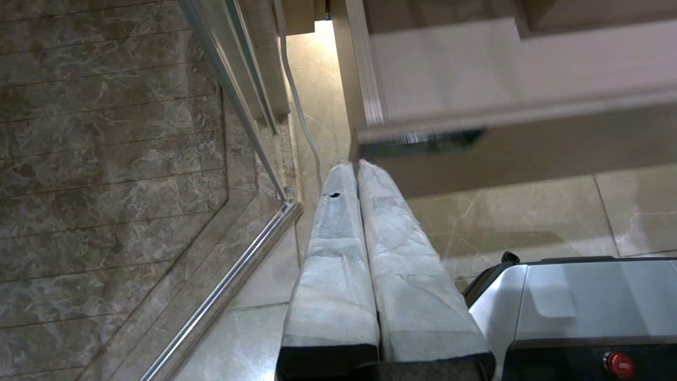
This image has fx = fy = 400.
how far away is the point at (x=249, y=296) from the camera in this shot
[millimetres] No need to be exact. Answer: approximately 700 millimetres
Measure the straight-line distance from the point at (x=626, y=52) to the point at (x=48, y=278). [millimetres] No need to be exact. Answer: approximately 977 millimetres
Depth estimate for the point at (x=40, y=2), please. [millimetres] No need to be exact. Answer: approximately 834 millimetres
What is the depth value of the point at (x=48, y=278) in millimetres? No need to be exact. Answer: approximately 670 millimetres
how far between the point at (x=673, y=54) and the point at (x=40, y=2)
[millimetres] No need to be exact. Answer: approximately 1159 millimetres
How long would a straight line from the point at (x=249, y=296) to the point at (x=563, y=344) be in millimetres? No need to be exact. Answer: approximately 484 millimetres
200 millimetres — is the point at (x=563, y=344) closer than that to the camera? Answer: no
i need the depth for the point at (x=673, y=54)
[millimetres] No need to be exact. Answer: approximately 548 millimetres
